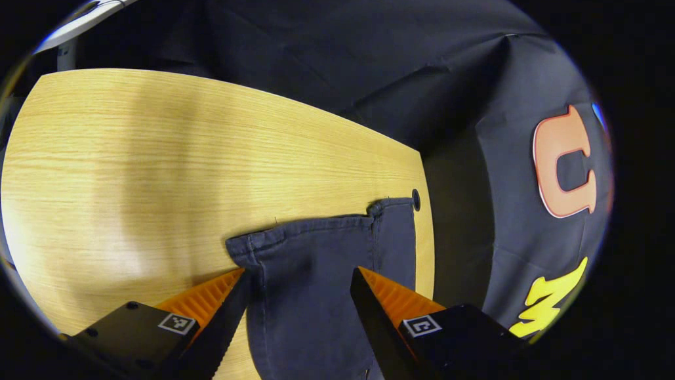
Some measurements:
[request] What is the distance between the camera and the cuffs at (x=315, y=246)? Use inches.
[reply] Looking through the camera, the cuffs at (x=315, y=246) is about 7.0in away.
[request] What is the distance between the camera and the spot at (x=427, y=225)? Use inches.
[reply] Looking through the camera, the spot at (x=427, y=225) is about 19.4in away.
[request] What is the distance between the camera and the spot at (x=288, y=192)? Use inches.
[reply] Looking through the camera, the spot at (x=288, y=192) is about 6.6in away.
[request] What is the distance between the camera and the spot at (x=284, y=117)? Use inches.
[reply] Looking through the camera, the spot at (x=284, y=117) is about 7.1in away.
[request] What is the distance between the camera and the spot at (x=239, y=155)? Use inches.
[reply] Looking through the camera, the spot at (x=239, y=155) is about 5.5in away.
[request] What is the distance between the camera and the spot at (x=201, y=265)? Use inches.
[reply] Looking through the camera, the spot at (x=201, y=265) is about 4.1in away.
